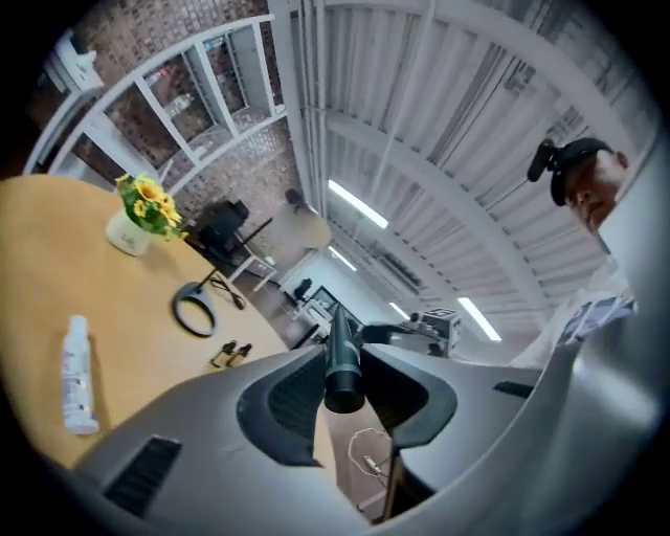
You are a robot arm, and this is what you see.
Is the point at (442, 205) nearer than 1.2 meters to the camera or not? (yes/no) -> No
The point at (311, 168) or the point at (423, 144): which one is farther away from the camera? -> The point at (311, 168)
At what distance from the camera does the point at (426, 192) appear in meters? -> About 2.04 meters
